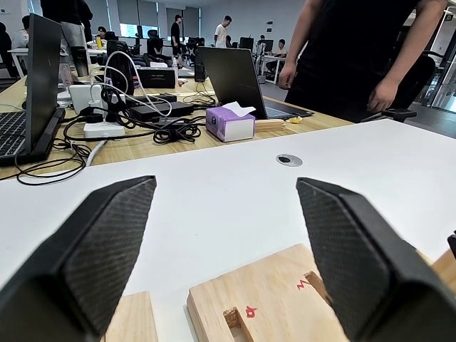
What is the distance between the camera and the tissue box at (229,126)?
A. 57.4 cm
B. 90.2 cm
A. 57.4 cm
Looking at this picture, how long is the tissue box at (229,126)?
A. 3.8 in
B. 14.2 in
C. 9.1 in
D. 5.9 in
D. 5.9 in
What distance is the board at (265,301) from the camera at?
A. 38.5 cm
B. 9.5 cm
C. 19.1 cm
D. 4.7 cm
C. 19.1 cm
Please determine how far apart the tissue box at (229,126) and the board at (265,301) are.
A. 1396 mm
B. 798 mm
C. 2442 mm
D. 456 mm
D. 456 mm
